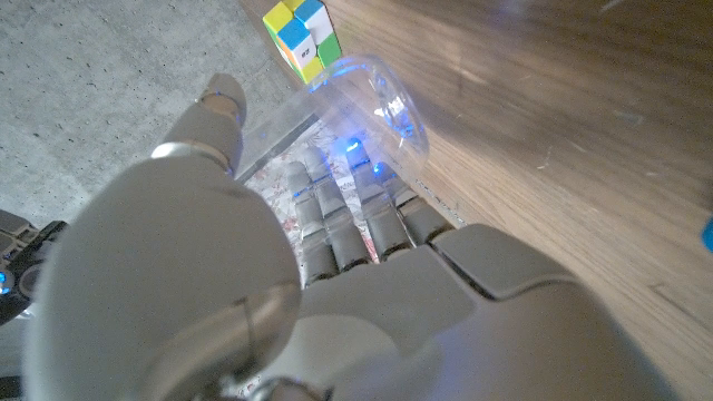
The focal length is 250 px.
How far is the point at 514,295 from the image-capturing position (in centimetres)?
5.8

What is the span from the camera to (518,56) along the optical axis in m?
0.103

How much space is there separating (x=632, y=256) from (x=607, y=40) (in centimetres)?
10.1

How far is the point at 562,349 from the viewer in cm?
5.0

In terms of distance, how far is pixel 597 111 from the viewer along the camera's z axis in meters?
0.092

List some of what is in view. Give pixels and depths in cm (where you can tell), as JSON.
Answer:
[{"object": "transparent bottle", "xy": [362, 106]}, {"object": "cube", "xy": [305, 32], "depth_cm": 23.1}]

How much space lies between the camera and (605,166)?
10.3 centimetres

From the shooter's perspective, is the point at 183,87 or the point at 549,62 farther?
the point at 183,87

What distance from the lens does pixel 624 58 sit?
76 mm

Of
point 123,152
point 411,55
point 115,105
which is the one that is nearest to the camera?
point 411,55

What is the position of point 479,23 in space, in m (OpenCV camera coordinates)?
(0.056, -0.073, 0.109)

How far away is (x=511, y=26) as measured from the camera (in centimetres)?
9.8

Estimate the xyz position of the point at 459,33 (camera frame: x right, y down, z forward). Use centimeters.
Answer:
(5.3, -7.7, 12.1)

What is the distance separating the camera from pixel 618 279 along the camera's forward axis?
5.43 inches

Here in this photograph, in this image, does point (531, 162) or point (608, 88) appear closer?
point (608, 88)

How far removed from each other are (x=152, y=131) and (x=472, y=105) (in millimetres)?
912

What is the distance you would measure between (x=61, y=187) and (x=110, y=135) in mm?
200

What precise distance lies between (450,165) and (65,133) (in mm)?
936
